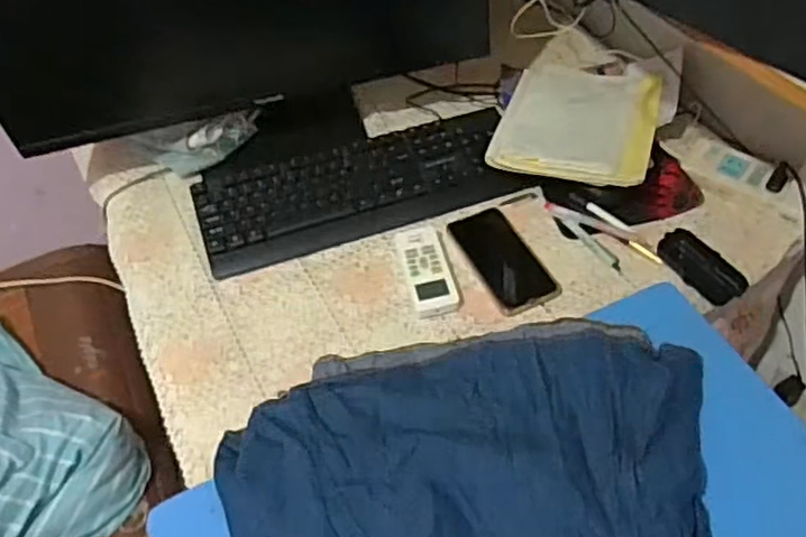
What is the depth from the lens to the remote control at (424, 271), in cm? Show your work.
Edges: (412, 228), (441, 314)
True size parallel to the image plane: about 11.0 cm
Size in pixels = sqrt((441 - 412)^2 + (314 - 228)^2) = 91 px
Focal length: about 700 px
Distance from the camera = focal length * true size / size in pixels = 700 * 11.0 / 91 = 84.6 cm
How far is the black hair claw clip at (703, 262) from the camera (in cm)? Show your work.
Edges: (664, 234), (736, 298)
True size parallel to the image plane: about 11.5 cm
Size in pixels = sqrt((736 - 664)^2 + (298 - 234)^2) = 96 px
Distance from the camera = focal length * true size / size in pixels = 700 * 11.5 / 96 = 83.9 cm
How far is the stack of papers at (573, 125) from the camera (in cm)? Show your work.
Edges: (496, 126), (659, 125)
True size parallel to the image plane: about 22.4 cm
Size in pixels = sqrt((659 - 496)^2 + (126 - 125)^2) = 163 px
Distance from the camera = focal length * true size / size in pixels = 700 * 22.4 / 163 = 96.2 cm
